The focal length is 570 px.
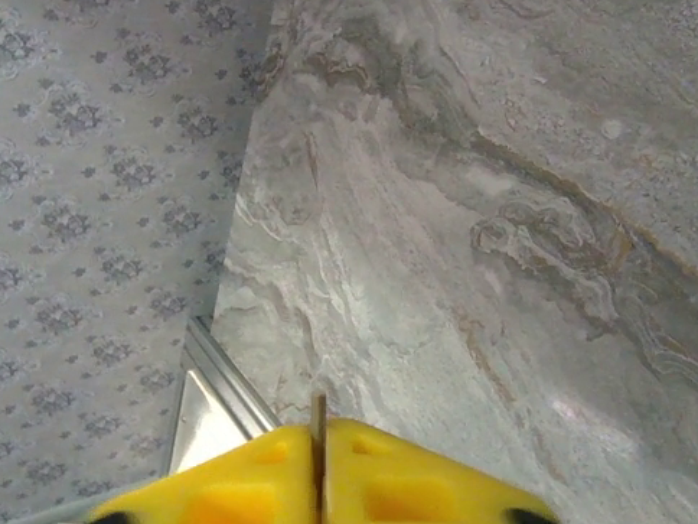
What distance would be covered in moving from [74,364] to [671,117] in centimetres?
63.7

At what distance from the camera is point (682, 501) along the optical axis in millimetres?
297

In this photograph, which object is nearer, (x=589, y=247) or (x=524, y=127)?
(x=589, y=247)

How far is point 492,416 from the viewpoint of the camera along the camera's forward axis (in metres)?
0.380

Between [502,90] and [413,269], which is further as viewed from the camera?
[413,269]

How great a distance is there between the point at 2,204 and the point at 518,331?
0.477m

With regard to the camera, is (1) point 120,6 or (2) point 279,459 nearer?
(2) point 279,459

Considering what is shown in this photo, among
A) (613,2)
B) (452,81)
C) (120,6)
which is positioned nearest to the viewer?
(613,2)

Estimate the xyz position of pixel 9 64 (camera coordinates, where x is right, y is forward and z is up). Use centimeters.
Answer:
(-29.9, 46.7, 17.4)

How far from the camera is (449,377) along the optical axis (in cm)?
40.5

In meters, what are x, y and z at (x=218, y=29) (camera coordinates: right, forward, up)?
(-0.136, 0.570, 0.243)

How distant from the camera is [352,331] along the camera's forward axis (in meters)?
0.479

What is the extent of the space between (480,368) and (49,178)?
439 millimetres

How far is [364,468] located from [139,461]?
0.814m

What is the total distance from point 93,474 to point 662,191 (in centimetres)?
75.1

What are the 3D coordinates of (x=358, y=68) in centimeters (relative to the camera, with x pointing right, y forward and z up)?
(0.7, 45.0, 15.7)

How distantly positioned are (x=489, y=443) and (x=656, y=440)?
0.352 ft

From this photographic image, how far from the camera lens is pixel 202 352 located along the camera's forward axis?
2.286 feet

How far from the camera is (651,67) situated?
28.9cm

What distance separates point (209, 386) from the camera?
27.17 inches

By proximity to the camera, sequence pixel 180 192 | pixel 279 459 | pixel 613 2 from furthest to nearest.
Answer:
pixel 180 192
pixel 613 2
pixel 279 459

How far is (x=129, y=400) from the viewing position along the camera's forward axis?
0.726 m

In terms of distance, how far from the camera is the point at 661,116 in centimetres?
28.8
